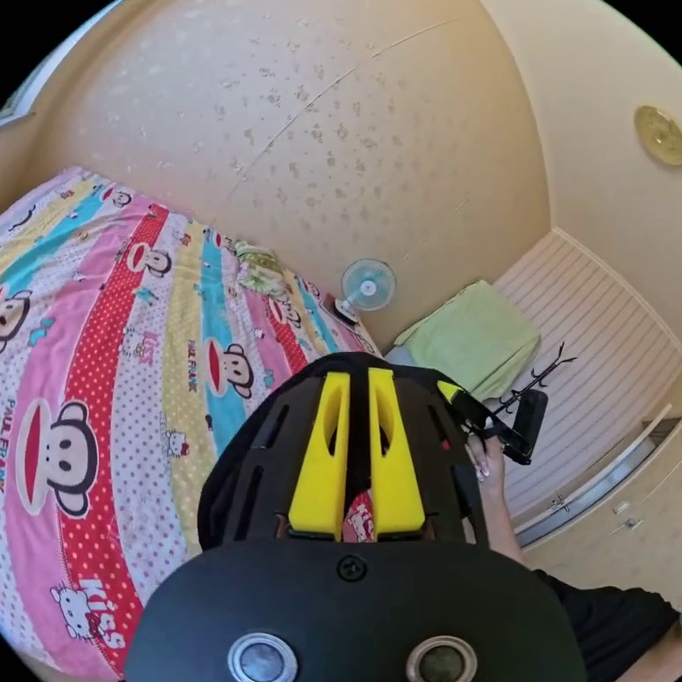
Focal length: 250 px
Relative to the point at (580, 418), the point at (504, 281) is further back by 78 cm.
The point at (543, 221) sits 179 cm from the camera.
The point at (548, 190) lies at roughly 152 cm from the camera.
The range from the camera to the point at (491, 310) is 186 cm.
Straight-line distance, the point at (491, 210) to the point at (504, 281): 83 cm.
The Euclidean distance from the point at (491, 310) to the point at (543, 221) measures 117 cm.
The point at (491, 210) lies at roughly 156 cm from the camera.
